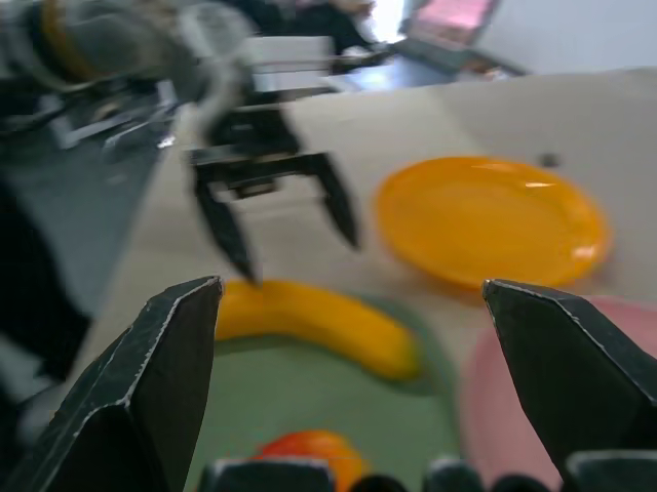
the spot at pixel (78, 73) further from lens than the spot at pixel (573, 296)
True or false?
true
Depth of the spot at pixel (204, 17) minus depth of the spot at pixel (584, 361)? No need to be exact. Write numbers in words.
nineteen centimetres
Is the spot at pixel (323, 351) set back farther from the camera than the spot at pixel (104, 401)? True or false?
true
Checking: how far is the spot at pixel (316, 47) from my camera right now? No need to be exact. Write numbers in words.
twenty-three centimetres
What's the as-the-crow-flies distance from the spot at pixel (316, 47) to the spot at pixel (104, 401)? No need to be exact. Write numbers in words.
twenty-three centimetres
